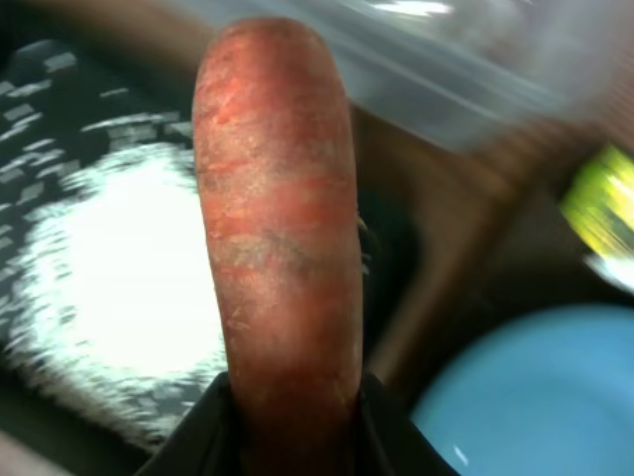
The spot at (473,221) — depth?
0.271 metres
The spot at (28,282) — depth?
0.240 metres
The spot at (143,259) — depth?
0.247 metres
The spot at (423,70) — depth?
0.279 metres
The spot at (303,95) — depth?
0.074 metres
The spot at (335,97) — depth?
0.079 metres
